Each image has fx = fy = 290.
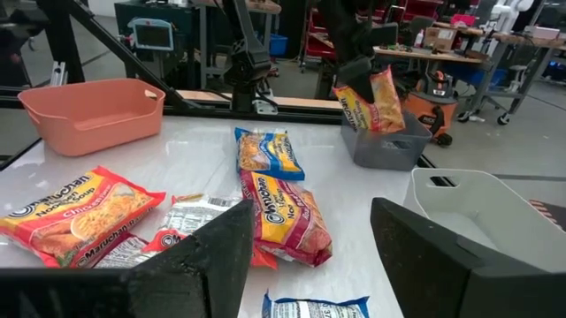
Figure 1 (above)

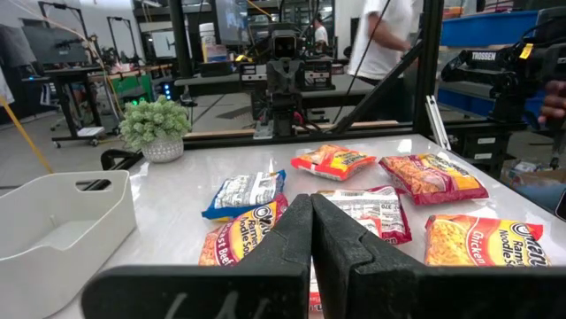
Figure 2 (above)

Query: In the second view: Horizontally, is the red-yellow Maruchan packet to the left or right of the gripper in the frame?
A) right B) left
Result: A
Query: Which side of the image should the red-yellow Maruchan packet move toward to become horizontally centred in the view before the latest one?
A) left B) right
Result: B
